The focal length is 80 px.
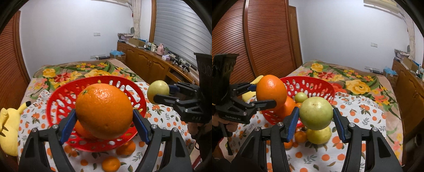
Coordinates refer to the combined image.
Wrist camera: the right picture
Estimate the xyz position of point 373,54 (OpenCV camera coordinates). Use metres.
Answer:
(1.357, -0.787, 1.452)

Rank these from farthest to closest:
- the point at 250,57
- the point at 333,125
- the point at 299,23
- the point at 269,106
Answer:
the point at 299,23 → the point at 250,57 → the point at 333,125 → the point at 269,106

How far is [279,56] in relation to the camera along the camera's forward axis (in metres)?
1.028

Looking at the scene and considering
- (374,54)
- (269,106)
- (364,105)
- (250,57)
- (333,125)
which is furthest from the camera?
(374,54)

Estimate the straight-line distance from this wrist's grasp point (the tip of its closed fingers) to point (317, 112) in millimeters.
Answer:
28

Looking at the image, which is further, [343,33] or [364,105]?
[343,33]

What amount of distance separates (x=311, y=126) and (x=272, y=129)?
0.177 ft

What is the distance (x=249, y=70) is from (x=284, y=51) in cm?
60.0

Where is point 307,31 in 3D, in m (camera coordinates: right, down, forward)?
(-0.242, -1.541, 1.834)

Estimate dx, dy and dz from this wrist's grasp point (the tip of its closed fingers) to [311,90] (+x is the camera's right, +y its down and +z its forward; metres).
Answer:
(-0.017, -0.025, 0.203)

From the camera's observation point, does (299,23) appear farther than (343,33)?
Yes

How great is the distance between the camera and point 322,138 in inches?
6.59

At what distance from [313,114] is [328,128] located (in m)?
0.111

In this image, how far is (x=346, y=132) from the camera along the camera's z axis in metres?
0.069

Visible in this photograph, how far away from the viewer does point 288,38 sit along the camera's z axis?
42.08 inches

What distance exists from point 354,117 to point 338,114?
19.8cm

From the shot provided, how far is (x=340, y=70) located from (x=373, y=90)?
586 mm

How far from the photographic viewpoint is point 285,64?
1.161 m

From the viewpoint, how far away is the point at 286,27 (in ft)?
3.111

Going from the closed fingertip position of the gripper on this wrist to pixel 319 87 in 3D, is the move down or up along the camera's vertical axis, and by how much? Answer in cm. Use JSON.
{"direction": "up", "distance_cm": 3.6}

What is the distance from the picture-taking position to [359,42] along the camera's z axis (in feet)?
4.841

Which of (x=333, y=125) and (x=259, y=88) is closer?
(x=259, y=88)

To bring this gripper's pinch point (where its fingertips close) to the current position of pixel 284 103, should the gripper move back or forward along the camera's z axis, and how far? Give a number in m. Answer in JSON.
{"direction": "forward", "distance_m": 0.041}

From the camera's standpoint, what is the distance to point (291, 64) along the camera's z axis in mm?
1291

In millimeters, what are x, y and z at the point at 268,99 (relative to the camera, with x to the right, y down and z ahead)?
(-89, 23, 136)

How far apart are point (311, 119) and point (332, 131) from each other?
163 millimetres

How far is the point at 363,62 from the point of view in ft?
5.602
